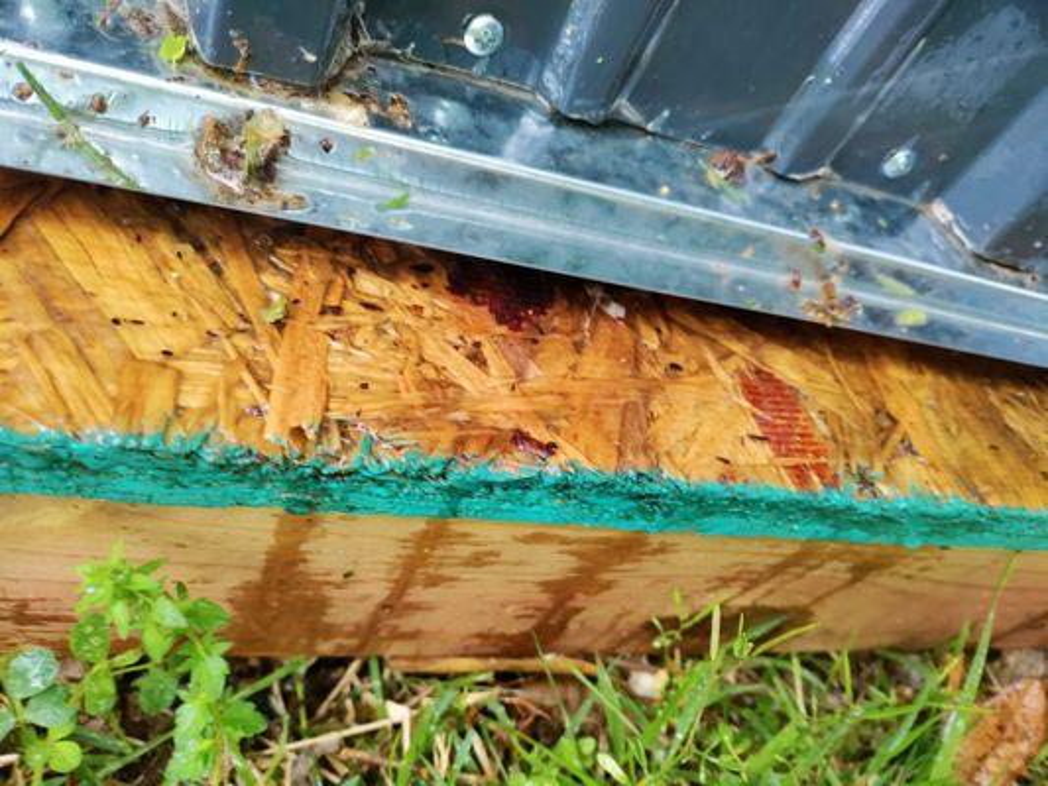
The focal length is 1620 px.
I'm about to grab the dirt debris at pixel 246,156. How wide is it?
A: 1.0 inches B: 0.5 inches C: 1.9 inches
A
